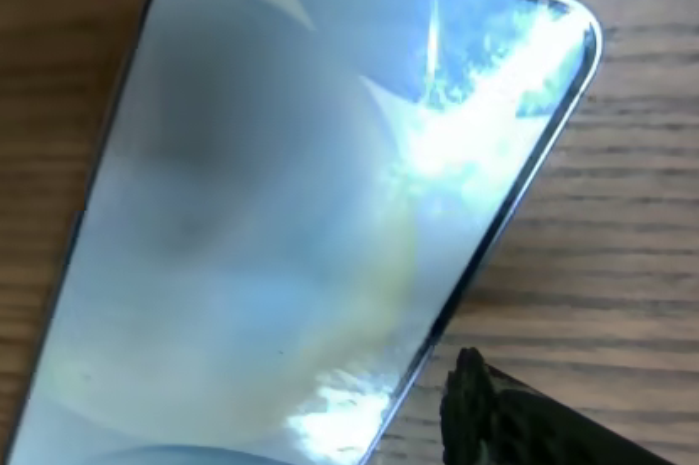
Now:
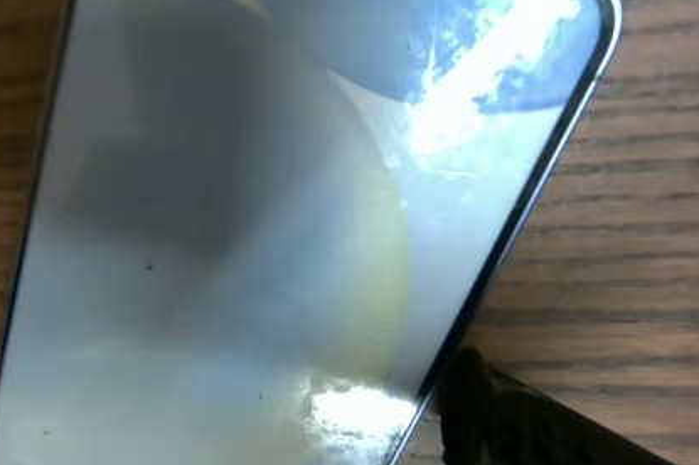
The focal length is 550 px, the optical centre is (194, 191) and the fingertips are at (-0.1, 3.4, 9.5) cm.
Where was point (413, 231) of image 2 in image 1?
[419, 215]
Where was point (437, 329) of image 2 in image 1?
[432, 305]
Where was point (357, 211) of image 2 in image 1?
[374, 191]
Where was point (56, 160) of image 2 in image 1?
[119, 136]
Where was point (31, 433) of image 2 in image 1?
[72, 376]
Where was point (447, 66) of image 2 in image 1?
[457, 77]
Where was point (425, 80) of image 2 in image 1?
[438, 87]
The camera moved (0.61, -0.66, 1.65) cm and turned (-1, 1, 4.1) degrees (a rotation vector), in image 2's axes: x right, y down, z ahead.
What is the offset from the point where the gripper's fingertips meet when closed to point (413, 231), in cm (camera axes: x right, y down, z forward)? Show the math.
In image 1: (419, 215)
Lens distortion: small
Without the rotation = (419, 215) rotated by (1, -1, -4.1) degrees = (409, 190)
Shift in y = 190 - 231 = -41 px
Pixels from centre = 190 - 191 = -1 px
Depth = (focal length * move down - pixels from centre * move ahead) / shift = (550 * (-0.66) - (-1) * 1.65) / (-41) = (-363 - (-1.65)) / (-41) = -361.35 / (-41) = 8.8 cm
Right of the camera = (x - centre x) * depth / focal length = (413 - 194) * 8.8 / 550 = 3.5 cm
Down from the camera = (y - centre y) * depth / focal length = (231 - 191) * 8.8 / 550 = 0.6 cm
From the fingertips = (right, down, depth) - fingertips = (3.5, 0.6, 8.8) - (-0.1, 3.4, 9.5) = (3.6, -2.8, -0.7) cm
If I closed now, would that point be between the fingertips? no
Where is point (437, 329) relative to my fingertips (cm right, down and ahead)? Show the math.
In image 1: (432, 305)
Lens distortion: small
Without the rotation = (432, 305) rotated by (1, -1, -4.1) degrees = (427, 277)
Shift in y = 277 - 329 = -52 px
Pixels from centre = 277 - 191 = 86 px
Depth = (focal length * move down - pixels from centre * move ahead) / shift = (550 * (-0.66) - 86 * 1.65) / (-52) = (-363 - 141.9) / (-52) = -504.9 / (-52) = 9.7 cm
Right of the camera = (x - centre x) * depth / focal length = (437 - 194) * 9.7 / 550 = 4.3 cm
Down from the camera = (y - centre y) * depth / focal length = (329 - 191) * 9.7 / 550 = 2.4 cm
From the fingertips = (right, down, depth) - fingertips = (4.3, 2.4, 9.7) - (-0.1, 3.4, 9.5) = (4.4, -1.0, 0.2) cm
If I closed now, would that point be between the fingertips? maybe
